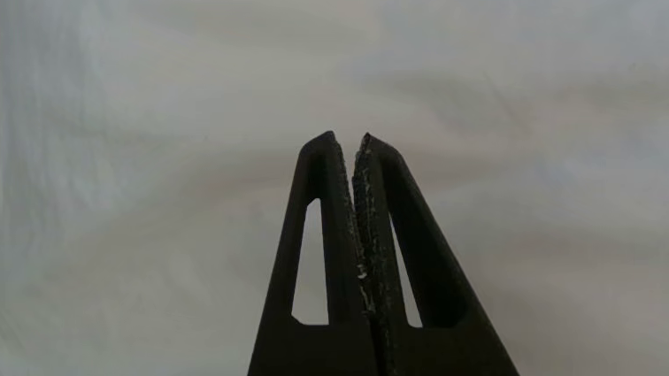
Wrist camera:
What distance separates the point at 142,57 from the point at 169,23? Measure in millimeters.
17mm
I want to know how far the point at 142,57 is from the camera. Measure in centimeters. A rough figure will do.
22cm
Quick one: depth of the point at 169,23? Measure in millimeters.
218mm
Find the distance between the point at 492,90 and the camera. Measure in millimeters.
203mm
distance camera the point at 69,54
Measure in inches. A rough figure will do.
9in
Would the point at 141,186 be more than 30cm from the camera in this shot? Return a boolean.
false
